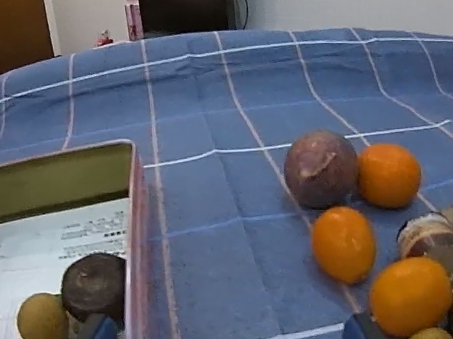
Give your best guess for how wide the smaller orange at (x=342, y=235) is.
3.2 cm.

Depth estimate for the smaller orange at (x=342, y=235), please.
19.0 cm.

